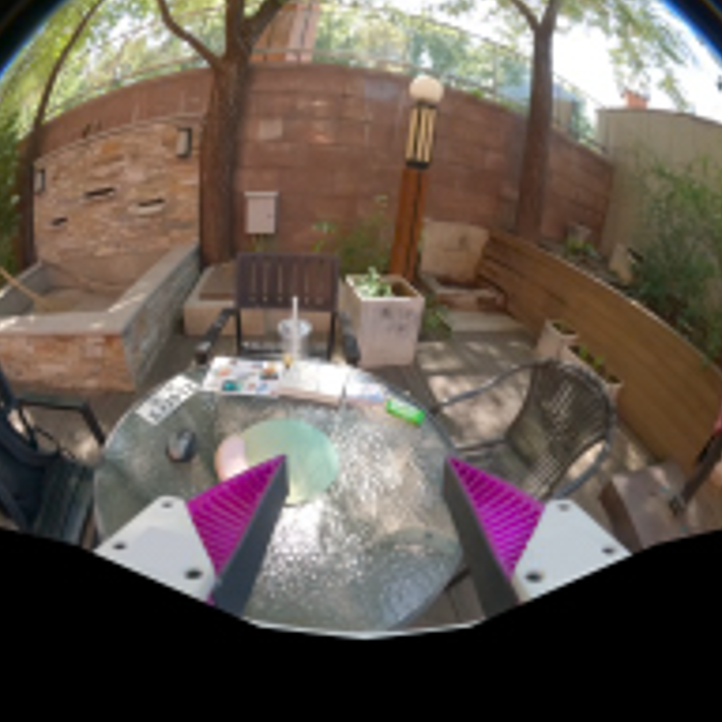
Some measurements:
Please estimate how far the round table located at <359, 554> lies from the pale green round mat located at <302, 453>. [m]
My estimate is 0.243 meters.
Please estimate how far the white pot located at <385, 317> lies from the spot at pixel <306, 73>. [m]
My estimate is 2.801 meters.
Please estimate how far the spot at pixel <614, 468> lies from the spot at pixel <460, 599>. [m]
My estimate is 1.342 meters.
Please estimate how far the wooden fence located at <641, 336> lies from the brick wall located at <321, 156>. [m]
My estimate is 3.398 meters.
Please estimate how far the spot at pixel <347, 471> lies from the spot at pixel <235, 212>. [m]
My estimate is 3.341 meters.
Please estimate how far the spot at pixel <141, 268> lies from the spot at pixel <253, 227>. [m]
My estimate is 1.392 meters.
